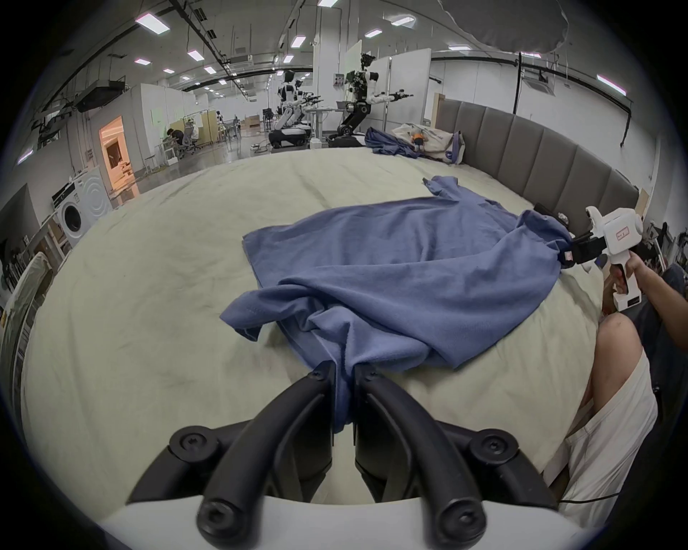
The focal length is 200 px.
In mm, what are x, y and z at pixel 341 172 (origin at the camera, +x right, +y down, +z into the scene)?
(-8, -304, 548)

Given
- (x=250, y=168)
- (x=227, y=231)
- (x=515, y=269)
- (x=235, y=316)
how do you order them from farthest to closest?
(x=250, y=168), (x=227, y=231), (x=515, y=269), (x=235, y=316)

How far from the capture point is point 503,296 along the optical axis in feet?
0.643

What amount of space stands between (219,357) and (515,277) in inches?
14.45

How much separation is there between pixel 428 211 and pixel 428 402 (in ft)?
1.123

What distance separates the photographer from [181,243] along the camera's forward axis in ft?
0.944

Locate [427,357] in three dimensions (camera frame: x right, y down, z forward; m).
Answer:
(0.073, 0.072, 0.160)

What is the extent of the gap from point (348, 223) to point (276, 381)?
0.246 m

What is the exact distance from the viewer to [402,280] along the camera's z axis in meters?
0.198

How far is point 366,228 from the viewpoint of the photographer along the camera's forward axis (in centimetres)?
31.4

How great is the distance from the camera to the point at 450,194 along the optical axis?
447 millimetres

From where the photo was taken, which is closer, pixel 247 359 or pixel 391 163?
pixel 247 359

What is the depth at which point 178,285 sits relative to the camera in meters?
0.220

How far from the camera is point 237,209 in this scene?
371mm

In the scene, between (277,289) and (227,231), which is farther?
(227,231)

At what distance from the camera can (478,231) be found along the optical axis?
336 mm

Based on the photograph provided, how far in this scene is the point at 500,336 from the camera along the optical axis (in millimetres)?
172

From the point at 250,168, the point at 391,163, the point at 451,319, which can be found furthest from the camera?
the point at 391,163

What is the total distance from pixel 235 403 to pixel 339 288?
136 millimetres

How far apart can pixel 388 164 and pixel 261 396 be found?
762 millimetres

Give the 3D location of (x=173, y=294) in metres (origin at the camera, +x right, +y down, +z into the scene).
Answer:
(-0.226, 0.025, 0.208)

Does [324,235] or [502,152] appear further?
[502,152]

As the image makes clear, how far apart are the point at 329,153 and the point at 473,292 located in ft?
2.644
